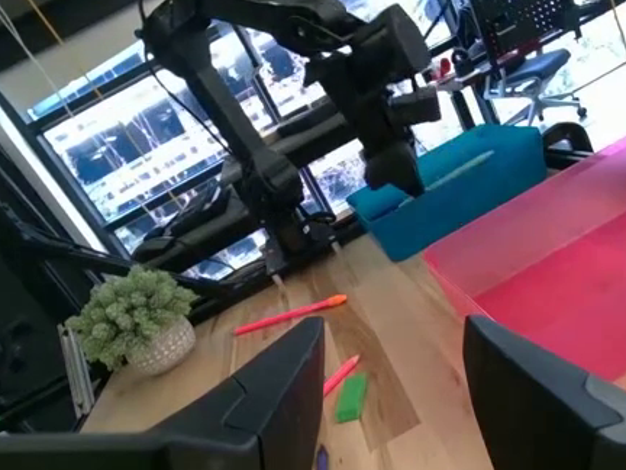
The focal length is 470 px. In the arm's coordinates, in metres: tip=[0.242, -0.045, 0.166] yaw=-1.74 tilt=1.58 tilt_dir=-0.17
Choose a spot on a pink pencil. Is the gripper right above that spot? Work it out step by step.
Pink pencil: at (338, 374)
Spot straight below the gripper: below the image
Gap right in the image ≈ -0.114 m
Gap up in the image ≈ 0.290 m
Image right, in the arm's axes = (cos(yaw), sin(yaw)) = (cos(-1.74), sin(-1.74)) = (-0.168, -0.986)
Image up, in the arm's axes = (-sin(yaw), cos(yaw)) = (0.986, -0.168)
Move = gap right × image right + gap up × image up = -0.114 × (-0.168, -0.986) + 0.290 × (0.986, -0.168) = (0.305, 0.064) m
Target = tip + move = (0.242, -0.045) + (0.305, 0.064) = (0.547, 0.019) m
Length of the move = √(0.305² + 0.064²) = 0.312 m
Lined up (within 0.02 m)? 0.312 ≥ 0.02, so no
